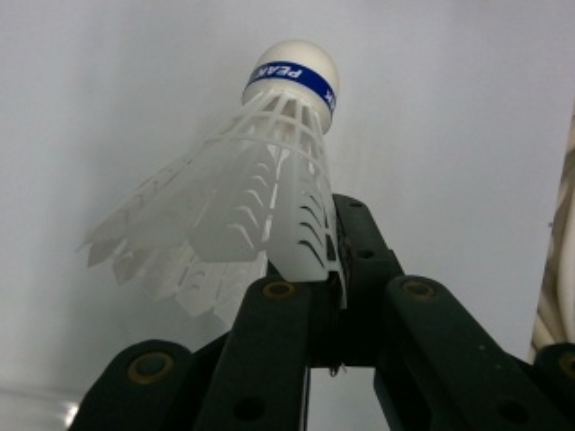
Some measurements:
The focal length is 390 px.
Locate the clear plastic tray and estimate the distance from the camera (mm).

There isn't a clear plastic tray in this view.

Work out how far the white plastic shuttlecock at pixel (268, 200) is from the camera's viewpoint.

approx. 84 mm

